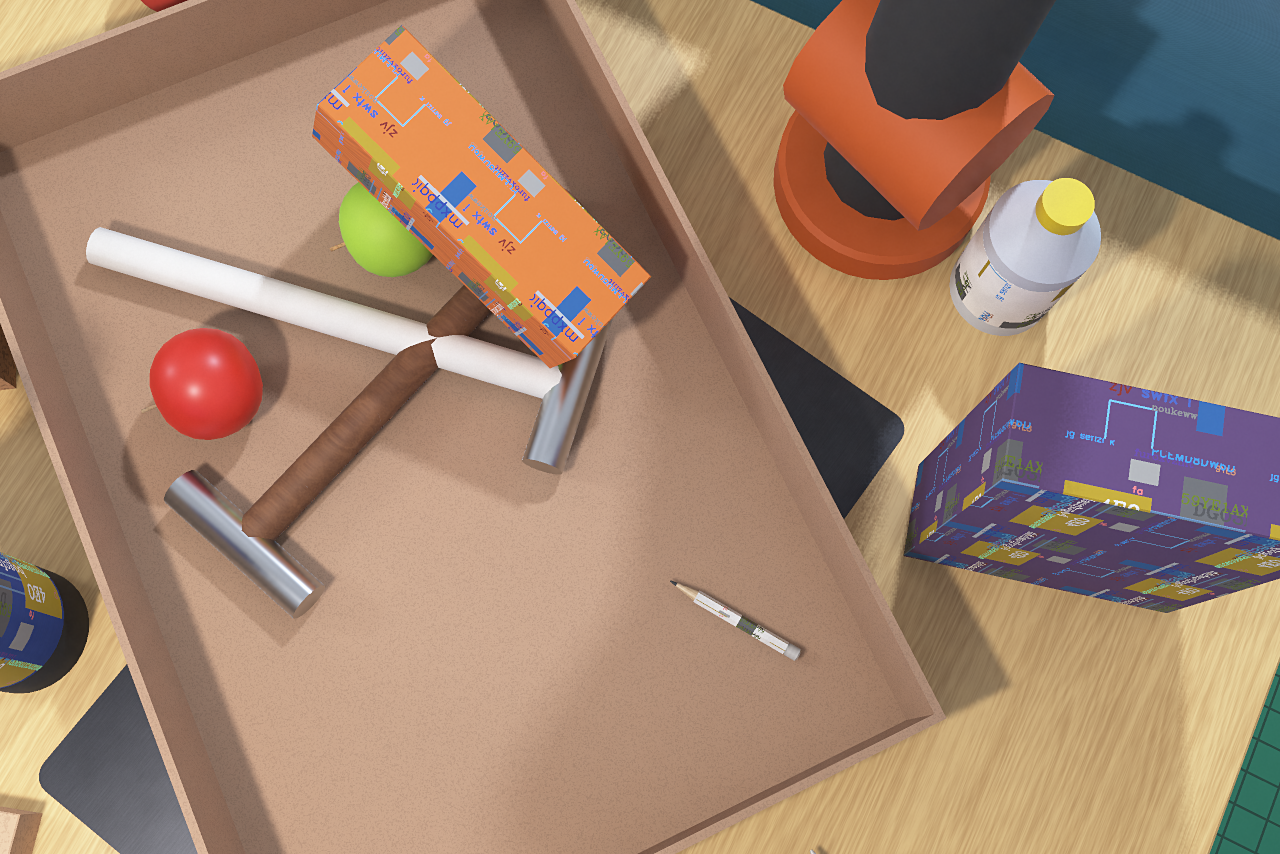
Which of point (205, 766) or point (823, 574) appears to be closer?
point (205, 766)

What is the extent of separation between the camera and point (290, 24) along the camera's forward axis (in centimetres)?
90.9

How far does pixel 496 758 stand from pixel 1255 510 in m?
0.44

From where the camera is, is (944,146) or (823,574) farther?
(823,574)

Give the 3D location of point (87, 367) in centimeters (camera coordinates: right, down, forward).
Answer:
(-35.6, -3.8, 85.8)

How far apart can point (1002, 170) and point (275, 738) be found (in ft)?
1.98

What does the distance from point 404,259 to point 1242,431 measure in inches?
19.32

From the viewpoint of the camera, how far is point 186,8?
0.85 meters

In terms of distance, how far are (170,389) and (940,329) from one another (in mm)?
489

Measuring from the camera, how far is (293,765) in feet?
2.62

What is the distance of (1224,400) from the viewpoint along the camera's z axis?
87.6 centimetres

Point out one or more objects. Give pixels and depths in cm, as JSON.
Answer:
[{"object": "hammer", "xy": [373, 332], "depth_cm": 84.4}, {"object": "pencil", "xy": [740, 622], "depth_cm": 81.9}]

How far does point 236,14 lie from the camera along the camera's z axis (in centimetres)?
87.4

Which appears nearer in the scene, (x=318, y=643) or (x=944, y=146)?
(x=944, y=146)

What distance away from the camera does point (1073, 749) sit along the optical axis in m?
0.81

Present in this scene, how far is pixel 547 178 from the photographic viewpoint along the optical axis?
2.533 ft

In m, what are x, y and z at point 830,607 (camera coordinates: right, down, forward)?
(0.119, 0.113, 0.830)

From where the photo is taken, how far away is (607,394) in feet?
2.83
